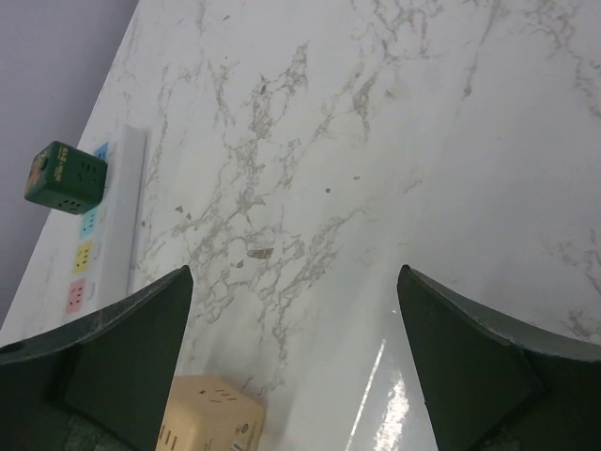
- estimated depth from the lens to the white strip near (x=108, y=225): 15 in
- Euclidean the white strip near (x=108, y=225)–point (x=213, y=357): 8 in
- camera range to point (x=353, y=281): 9 in
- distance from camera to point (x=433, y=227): 8 in
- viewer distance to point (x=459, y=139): 8 in
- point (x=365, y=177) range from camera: 10 in
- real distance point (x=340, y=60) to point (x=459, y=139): 5 in
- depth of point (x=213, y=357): 11 in
